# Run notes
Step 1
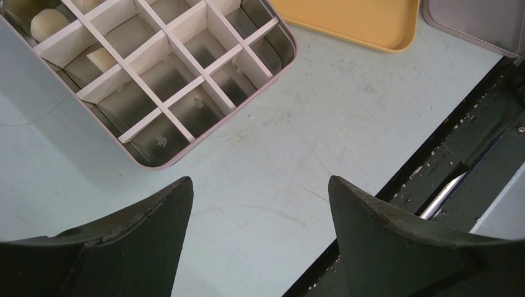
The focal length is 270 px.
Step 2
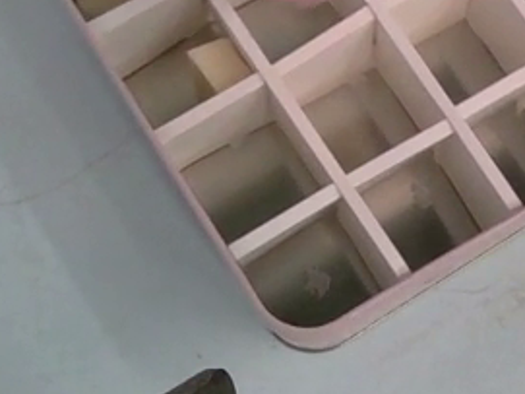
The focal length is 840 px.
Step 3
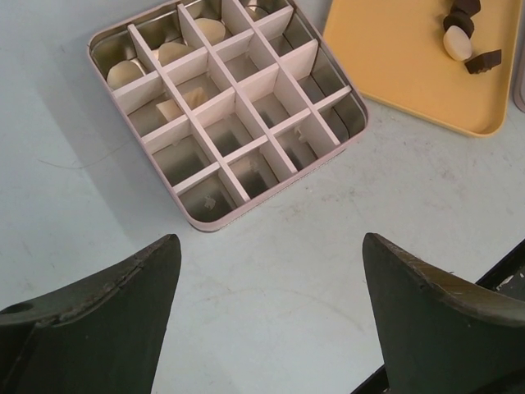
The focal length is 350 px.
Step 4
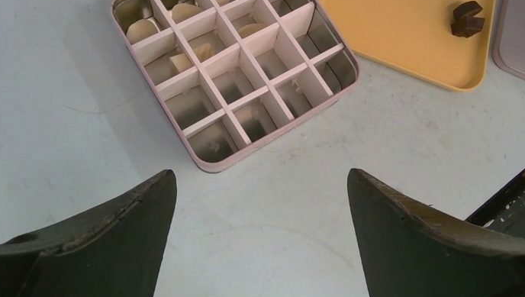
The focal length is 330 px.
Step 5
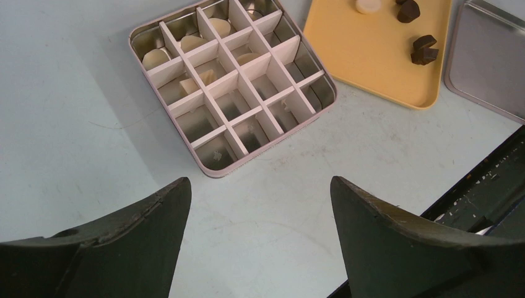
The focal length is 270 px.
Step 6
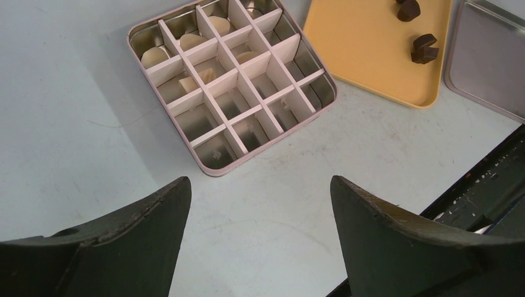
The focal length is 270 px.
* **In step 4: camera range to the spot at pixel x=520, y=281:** 51 millimeters
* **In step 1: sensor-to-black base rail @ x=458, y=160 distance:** 362 millimeters
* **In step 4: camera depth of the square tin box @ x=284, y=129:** 298 millimeters
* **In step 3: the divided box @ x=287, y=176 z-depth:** 306 millimeters
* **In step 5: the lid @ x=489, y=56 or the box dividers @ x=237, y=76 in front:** The box dividers
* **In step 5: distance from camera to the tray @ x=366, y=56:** 397 millimeters
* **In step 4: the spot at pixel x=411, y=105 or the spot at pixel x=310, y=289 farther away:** The spot at pixel x=411, y=105
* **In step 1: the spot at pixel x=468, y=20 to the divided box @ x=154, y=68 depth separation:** 103 millimeters
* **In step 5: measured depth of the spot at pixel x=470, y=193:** 383 millimeters
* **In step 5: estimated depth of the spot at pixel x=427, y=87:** 405 millimeters
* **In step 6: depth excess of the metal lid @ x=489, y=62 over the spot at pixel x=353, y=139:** 71 millimeters
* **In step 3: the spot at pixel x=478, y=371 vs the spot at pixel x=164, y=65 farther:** The spot at pixel x=164, y=65
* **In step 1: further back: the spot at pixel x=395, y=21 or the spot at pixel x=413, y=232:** The spot at pixel x=395, y=21
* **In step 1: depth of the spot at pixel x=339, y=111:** 323 millimeters
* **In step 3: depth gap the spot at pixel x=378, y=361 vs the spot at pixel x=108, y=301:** 240 millimeters
